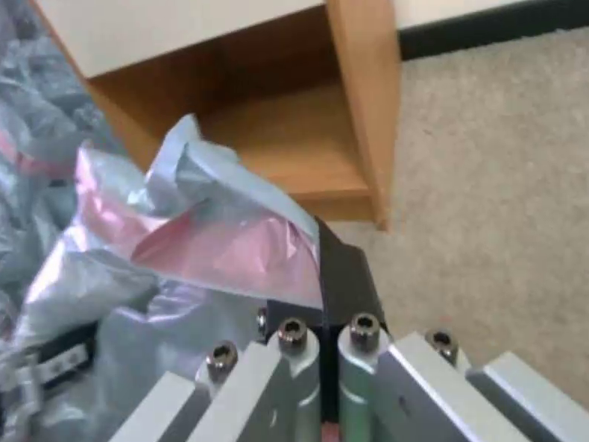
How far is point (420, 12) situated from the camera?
66.9 cm

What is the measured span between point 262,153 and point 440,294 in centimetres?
33.1

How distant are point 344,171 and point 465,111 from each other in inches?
9.41

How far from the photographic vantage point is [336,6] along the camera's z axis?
36.5cm

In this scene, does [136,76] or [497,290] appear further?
[136,76]

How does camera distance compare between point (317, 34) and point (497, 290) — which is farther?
point (317, 34)

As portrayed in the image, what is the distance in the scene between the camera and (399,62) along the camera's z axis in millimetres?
703

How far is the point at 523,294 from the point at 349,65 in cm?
29.8

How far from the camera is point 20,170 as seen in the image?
65.0 centimetres

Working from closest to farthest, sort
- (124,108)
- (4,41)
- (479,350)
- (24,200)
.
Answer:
1. (479,350)
2. (124,108)
3. (24,200)
4. (4,41)

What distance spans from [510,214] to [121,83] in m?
0.59

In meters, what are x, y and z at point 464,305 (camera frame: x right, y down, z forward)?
(0.216, 0.080, 0.464)

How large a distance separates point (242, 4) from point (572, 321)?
454mm

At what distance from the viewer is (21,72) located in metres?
0.88

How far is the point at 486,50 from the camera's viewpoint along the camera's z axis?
66.4 cm

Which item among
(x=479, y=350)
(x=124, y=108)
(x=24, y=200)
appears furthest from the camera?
(x=24, y=200)

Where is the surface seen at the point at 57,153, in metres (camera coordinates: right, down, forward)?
(-0.454, -0.097, 0.676)

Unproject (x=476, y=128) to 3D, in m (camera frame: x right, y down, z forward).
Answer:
(0.295, -0.113, 0.587)

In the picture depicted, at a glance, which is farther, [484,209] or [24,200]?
[24,200]

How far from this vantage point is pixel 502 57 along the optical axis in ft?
2.10

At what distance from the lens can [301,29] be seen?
2.365 feet

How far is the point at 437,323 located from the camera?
465mm

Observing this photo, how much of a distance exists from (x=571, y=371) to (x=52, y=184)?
842 millimetres
